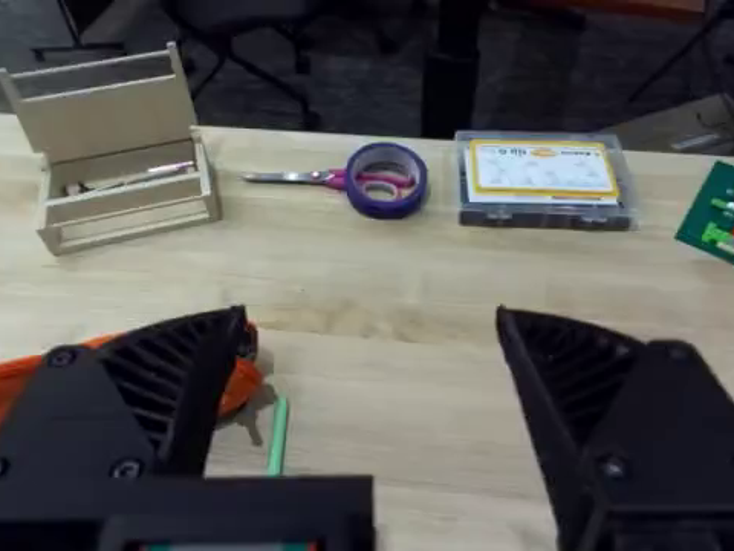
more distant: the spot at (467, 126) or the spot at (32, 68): The spot at (32, 68)
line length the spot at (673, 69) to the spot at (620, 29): 0.38m
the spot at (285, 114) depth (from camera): 2.33m
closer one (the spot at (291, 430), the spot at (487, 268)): The spot at (291, 430)
